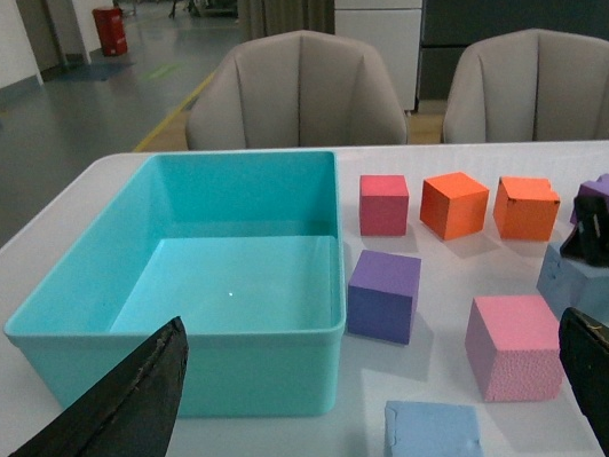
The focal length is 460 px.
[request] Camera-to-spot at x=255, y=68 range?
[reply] About 103.0 cm.
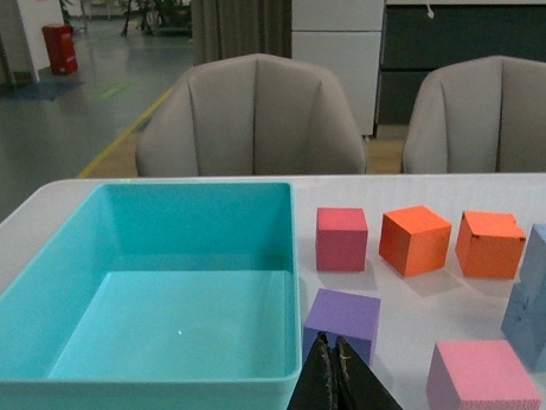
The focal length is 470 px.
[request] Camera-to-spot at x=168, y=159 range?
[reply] About 101.7 cm.
